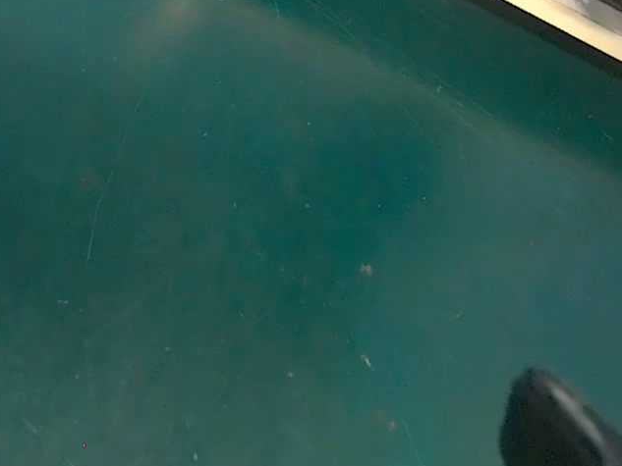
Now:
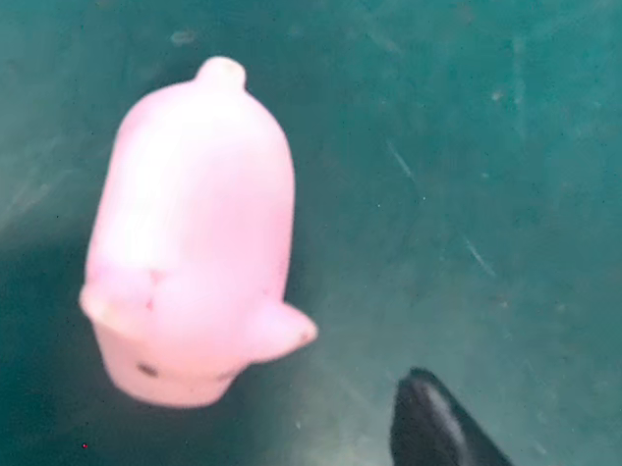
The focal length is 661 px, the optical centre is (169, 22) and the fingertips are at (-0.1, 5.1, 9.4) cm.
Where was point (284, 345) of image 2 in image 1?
out of view
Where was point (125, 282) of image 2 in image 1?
out of view
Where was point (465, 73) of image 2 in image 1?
[60, 367]
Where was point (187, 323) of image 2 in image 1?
out of view
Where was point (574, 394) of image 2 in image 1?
out of view
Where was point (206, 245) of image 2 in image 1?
out of view
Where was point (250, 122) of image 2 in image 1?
out of view
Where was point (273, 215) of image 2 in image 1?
out of view
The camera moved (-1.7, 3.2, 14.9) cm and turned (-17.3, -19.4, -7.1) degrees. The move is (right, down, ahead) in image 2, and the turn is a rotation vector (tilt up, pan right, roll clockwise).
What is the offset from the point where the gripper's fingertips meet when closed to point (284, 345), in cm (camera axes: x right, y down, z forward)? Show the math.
In image 1: out of view, so can't triangulate
Estimated depth ≈ 9.6 cm
Right of the camera ≈ 1.7 cm
Down from the camera ≈ 4.3 cm
From the fingertips = (right, down, depth) - fingertips = (1.7, 4.3, 9.6) - (-0.1, 5.1, 9.4) = (1.8, -0.8, 0.2) cm
Would the fingertips close on that exact spot? yes
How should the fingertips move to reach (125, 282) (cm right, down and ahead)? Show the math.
In image 1: out of view, so can't triangulate
Estimated depth ≈ 9.2 cm
Right of the camera ≈ -0.6 cm
Down from the camera ≈ 3.3 cm
From the fingertips = (right, down, depth) - fingertips = (-0.6, 3.3, 9.2) - (-0.1, 5.1, 9.4) = (-0.5, -1.8, -0.2) cm
Would the fingertips close on that exact spot? maybe
